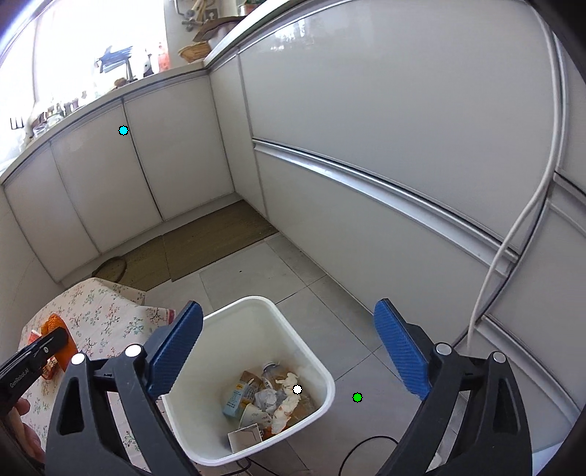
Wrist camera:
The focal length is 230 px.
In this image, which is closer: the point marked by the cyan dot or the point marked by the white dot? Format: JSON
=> {"value": "point marked by the white dot"}
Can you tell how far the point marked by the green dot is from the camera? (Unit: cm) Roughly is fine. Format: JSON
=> {"value_cm": 41}
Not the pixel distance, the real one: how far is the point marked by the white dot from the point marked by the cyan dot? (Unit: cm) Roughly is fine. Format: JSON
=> {"value_cm": 110}
